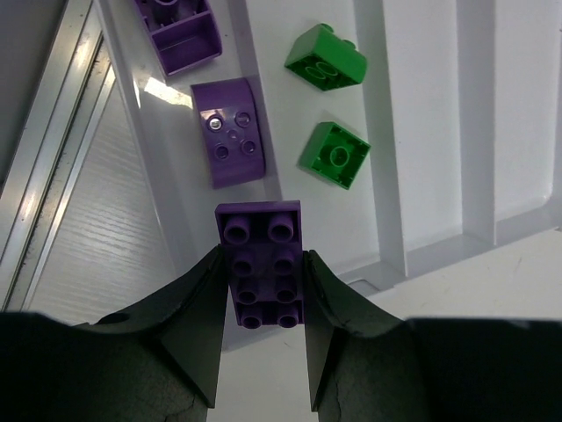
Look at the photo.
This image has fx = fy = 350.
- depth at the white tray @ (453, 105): 0.256 m
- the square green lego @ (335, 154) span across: 0.037 m
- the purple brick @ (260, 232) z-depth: 0.134 m
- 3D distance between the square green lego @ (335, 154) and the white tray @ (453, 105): 0.108 m
